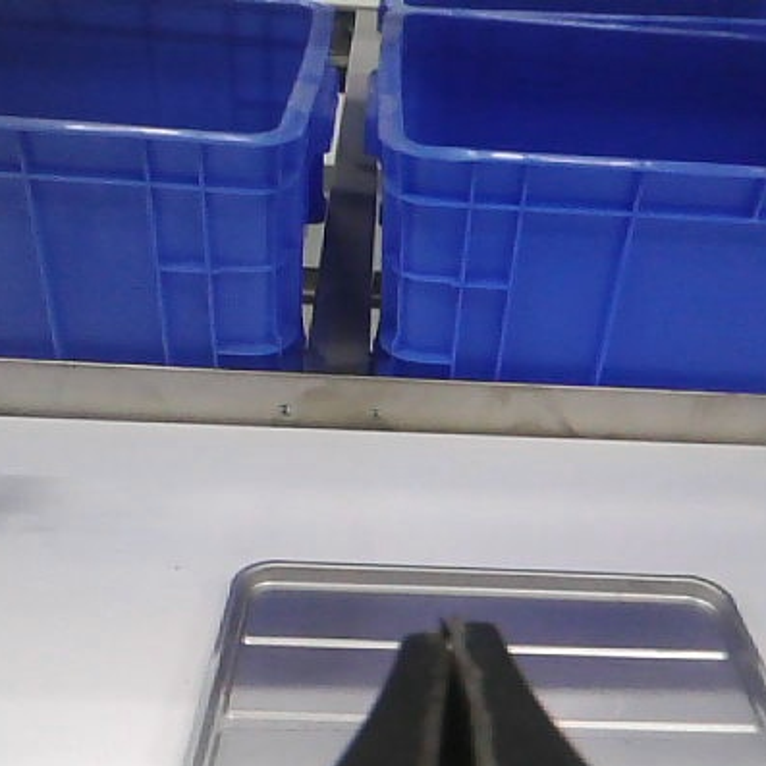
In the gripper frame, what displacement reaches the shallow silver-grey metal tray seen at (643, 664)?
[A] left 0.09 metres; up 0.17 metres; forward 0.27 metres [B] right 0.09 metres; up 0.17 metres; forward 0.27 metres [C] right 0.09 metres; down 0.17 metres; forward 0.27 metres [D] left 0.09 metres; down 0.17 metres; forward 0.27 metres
[C]

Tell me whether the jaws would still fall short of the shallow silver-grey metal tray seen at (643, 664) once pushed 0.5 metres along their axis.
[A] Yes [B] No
[B]

